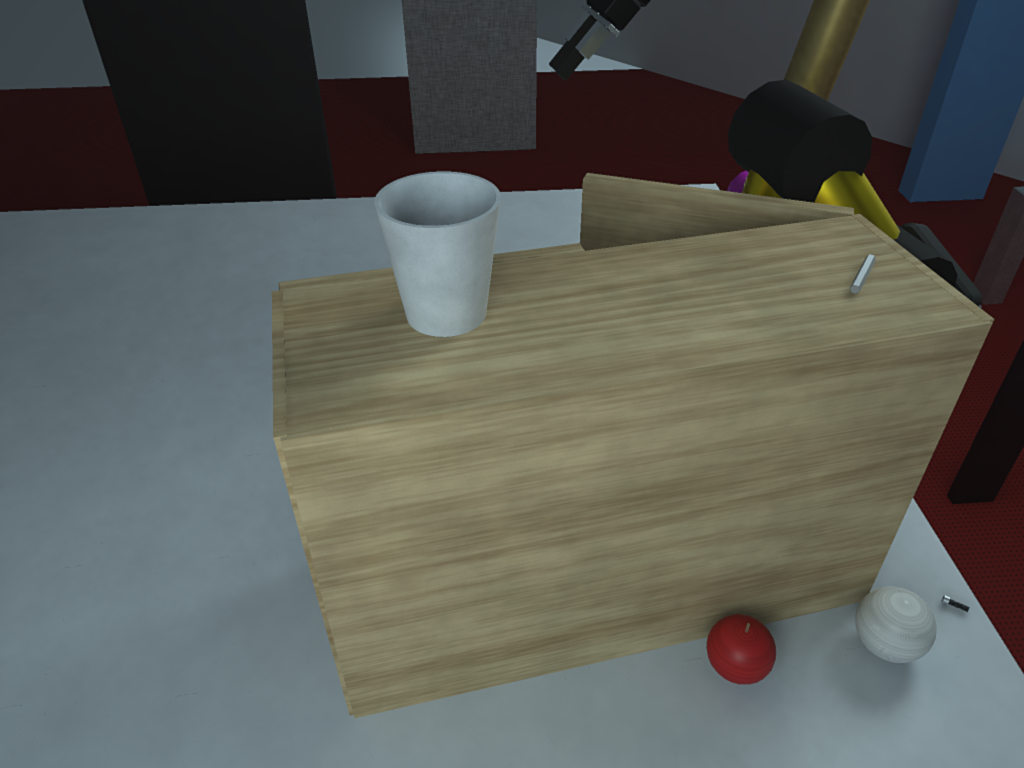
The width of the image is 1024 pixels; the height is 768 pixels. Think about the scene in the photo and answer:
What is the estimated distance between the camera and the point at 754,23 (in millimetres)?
4258

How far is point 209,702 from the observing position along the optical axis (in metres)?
0.70

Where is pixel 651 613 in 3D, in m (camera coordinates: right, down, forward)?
(0.124, 0.203, 0.696)

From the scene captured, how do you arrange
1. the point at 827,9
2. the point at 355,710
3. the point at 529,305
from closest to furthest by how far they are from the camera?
the point at 529,305 → the point at 355,710 → the point at 827,9

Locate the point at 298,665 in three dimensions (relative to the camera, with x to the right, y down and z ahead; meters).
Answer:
(-0.197, 0.260, 0.726)

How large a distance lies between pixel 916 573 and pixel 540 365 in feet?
1.70

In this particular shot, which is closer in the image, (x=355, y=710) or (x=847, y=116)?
(x=355, y=710)

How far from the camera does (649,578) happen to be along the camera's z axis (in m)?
0.66

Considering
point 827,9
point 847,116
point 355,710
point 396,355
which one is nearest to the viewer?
point 396,355

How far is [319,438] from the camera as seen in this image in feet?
1.58

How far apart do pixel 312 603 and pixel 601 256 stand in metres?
0.44

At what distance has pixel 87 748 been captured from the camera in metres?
0.67

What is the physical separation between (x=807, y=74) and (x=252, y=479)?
2.736ft

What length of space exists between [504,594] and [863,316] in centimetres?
34.5

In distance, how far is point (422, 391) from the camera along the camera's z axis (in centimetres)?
51.2

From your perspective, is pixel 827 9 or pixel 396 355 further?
pixel 827 9

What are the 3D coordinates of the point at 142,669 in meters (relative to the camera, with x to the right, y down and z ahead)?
(-0.341, 0.263, 0.725)

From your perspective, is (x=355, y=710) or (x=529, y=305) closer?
(x=529, y=305)

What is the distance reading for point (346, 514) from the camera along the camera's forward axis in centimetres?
52.9

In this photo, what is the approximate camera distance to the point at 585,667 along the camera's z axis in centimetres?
72.2

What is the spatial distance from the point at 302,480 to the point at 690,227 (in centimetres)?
45.1

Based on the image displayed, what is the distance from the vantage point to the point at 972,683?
70.6 centimetres

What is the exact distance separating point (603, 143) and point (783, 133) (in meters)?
3.42
